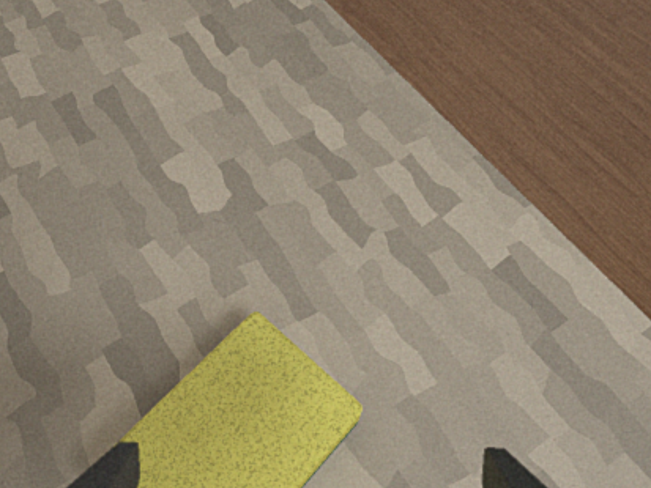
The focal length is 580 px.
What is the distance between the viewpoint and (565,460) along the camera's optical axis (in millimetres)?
276

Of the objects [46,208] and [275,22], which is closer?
[46,208]

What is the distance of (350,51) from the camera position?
399 mm

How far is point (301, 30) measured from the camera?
0.41 m

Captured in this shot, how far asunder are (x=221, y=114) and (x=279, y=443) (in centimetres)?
21.2

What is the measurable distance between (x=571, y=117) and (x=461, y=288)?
1255mm

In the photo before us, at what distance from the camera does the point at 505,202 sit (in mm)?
343

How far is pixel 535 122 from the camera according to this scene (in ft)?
4.60

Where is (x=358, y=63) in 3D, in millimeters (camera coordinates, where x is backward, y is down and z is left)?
(-394, -123, -22)

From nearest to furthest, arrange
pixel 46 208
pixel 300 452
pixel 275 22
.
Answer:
pixel 300 452 < pixel 46 208 < pixel 275 22

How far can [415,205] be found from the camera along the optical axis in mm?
340

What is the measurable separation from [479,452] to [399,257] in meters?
0.11

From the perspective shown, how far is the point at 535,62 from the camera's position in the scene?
1.50 meters

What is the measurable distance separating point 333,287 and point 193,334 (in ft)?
0.26

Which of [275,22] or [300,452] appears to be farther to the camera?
[275,22]

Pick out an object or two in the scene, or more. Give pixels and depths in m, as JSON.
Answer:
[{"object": "sponge", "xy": [237, 436], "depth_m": 0.251}]

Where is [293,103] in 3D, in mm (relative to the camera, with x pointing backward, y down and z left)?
(-376, -92, 21)

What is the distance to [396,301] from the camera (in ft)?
1.02
